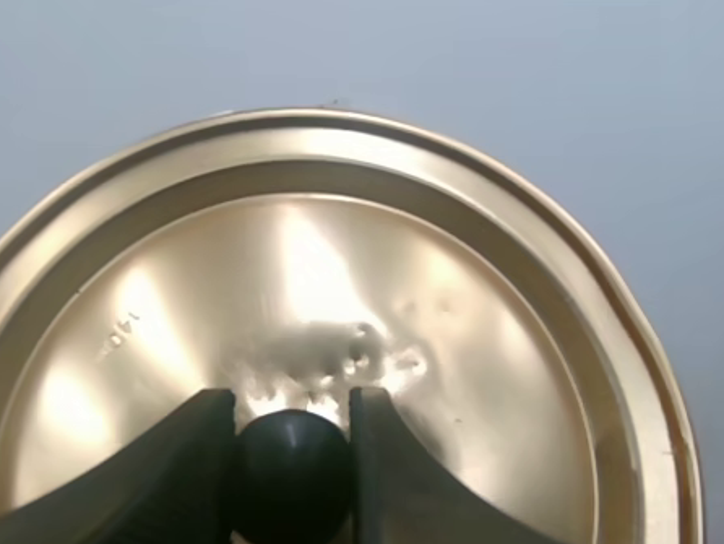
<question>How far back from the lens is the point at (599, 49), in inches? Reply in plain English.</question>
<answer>From the viewpoint of this photo, the point at (599, 49) is 11.2 inches away.</answer>
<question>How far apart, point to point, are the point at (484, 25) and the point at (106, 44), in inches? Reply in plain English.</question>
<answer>The distance from the point at (484, 25) to the point at (106, 44) is 6.7 inches.</answer>
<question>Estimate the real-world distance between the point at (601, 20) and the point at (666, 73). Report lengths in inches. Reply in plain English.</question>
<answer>The straight-line distance between the point at (601, 20) and the point at (666, 73) is 1.5 inches.</answer>
